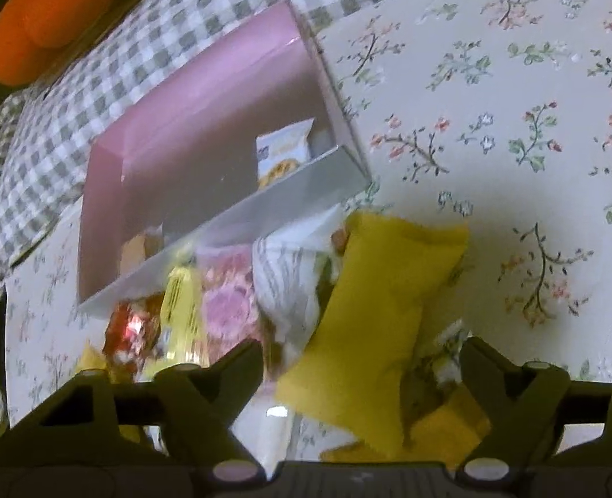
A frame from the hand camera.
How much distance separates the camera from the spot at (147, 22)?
About 15.2 inches
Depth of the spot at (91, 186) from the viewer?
About 14.7 inches
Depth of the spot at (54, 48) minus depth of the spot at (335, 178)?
About 7.0 inches
